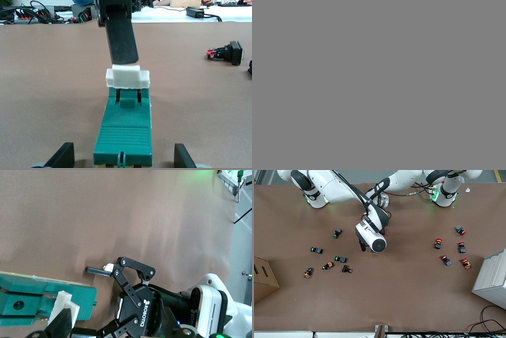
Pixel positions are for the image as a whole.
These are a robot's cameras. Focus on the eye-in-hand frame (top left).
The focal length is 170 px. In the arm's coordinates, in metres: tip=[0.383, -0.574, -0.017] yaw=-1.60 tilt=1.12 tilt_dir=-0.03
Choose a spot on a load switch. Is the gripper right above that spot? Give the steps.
Load switch: at (123, 131)
Spot straight below the gripper: (124, 153)
Gap right in the image ≈ 0.001 m
Gap up in the image ≈ -0.008 m (measured parallel to the ground, though from here the point appears above the landing spot)
Image right, in the arm's axes = (cos(yaw), sin(yaw)) = (cos(-1.60), sin(-1.60)) = (-0.029, -1.000)
Image up, in the arm's axes = (-sin(yaw), cos(yaw)) = (1.000, -0.029)
Move = gap right × image right + gap up × image up = 0.001 × (-0.029, -1.000) + (-0.008) × (1.000, -0.029) = (-0.008, -0.001) m
New position = tip + move = (0.383, -0.574) + (-0.008, -0.001) = (0.375, -0.575) m
Length of the move = √((-0.008)² + (-0.001)²) = 0.008 m
Lined up (within 0.02 m)? 0.008 < 0.02, so yes
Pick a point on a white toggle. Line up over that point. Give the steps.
White toggle: at (127, 78)
Spot straight below the gripper: (124, 153)
Gap right in the image ≈ 0.004 m
Gap up in the image ≈ 0.030 m
Image right, in the arm's axes = (cos(yaw), sin(yaw)) = (cos(-1.60), sin(-1.60)) = (-0.029, -1.000)
Image up, in the arm's axes = (-sin(yaw), cos(yaw)) = (1.000, -0.029)
Move = gap right × image right + gap up × image up = 0.004 × (-0.029, -1.000) + 0.030 × (1.000, -0.029) = (0.030, -0.005) m
New position = tip + move = (0.383, -0.574) + (0.030, -0.005) = (0.413, -0.579) m
Length of the move = √(0.030² + (-0.005)²) = 0.030 m
Lined up to begin with (within 0.02 m)? 0.030 ≥ 0.02, so no
